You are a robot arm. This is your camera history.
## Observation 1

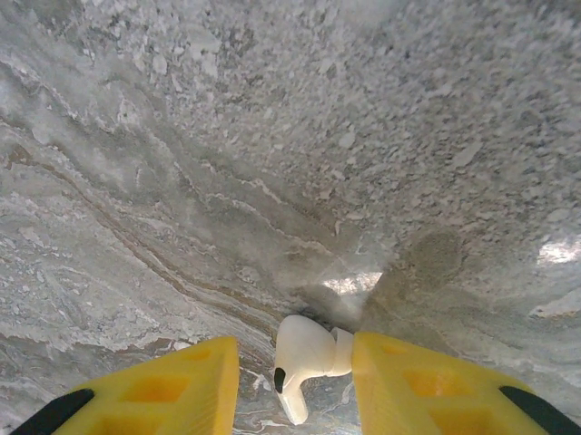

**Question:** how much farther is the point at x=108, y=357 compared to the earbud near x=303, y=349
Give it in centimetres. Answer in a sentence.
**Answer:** That's about 6.3 cm.

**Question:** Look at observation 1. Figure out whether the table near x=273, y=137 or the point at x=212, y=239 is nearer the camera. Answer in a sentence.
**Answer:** Pretty sure it's the table near x=273, y=137.

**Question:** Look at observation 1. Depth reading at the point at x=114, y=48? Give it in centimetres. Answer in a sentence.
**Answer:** The depth is 8.1 cm.

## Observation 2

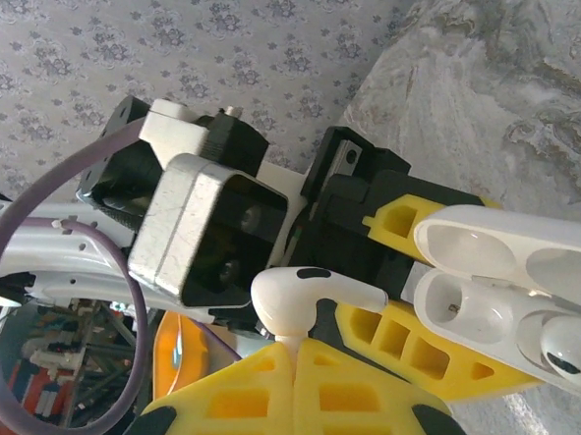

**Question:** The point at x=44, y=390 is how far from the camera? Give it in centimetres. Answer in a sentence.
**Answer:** The depth is 305.7 cm.

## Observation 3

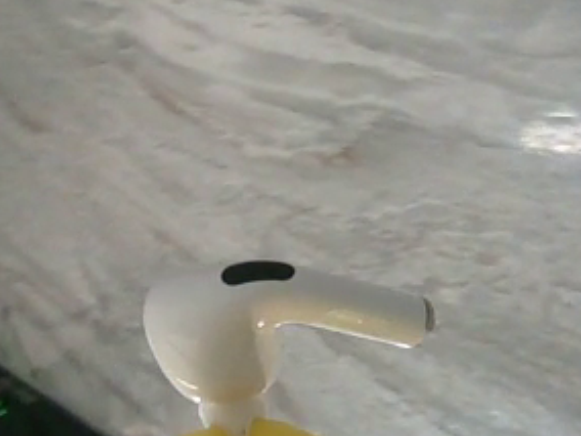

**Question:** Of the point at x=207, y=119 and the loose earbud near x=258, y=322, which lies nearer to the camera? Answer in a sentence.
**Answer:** The loose earbud near x=258, y=322 is nearer the lens.

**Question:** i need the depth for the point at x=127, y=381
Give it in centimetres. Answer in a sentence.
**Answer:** It's roughly 35.0 cm from the lens.

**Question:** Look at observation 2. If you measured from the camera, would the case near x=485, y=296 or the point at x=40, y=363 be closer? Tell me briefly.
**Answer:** The case near x=485, y=296, I think.

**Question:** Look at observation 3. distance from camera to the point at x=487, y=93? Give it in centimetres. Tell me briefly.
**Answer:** 14.7 cm, roughly.

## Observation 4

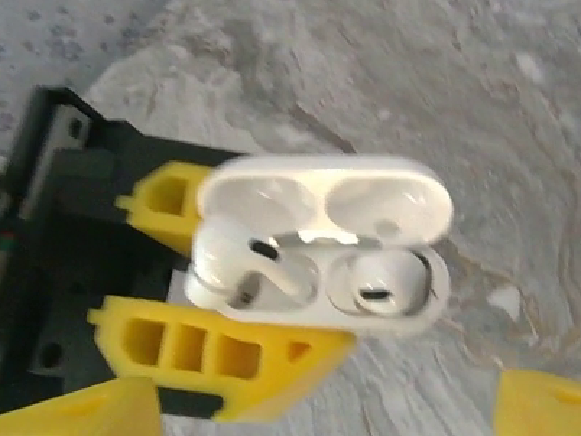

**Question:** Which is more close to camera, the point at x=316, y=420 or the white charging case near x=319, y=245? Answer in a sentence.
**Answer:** The white charging case near x=319, y=245 sits closer.

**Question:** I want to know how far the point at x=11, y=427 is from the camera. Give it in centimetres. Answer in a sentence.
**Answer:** Its depth is about 7.7 cm.

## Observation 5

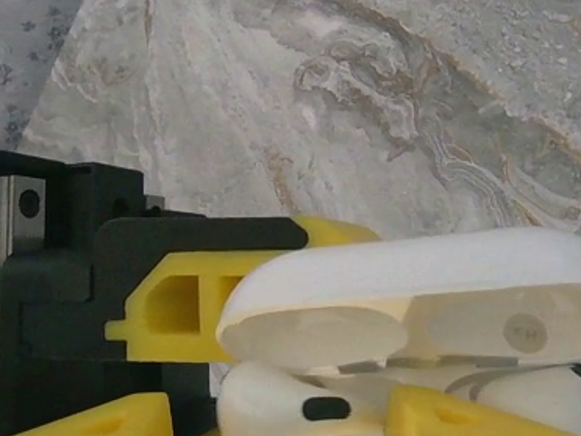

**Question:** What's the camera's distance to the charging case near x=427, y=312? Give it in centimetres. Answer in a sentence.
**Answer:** It's 8.8 cm away.

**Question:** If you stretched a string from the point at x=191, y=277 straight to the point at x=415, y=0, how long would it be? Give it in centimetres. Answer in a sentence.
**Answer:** They're about 30.3 cm apart.

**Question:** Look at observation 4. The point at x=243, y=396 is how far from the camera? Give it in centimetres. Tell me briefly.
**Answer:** About 13.9 cm.

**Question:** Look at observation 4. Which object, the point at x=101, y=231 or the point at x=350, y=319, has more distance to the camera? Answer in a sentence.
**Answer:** The point at x=101, y=231, it's more distant.

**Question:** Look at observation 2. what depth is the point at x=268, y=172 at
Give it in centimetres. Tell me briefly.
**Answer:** Close to 16.0 cm.

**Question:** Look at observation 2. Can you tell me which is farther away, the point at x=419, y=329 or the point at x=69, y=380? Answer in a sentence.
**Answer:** The more distant is the point at x=69, y=380.

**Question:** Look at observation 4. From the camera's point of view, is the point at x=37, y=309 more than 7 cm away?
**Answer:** Yes.

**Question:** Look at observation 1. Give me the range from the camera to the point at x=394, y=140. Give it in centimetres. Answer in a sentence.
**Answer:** The depth is 7.0 cm.

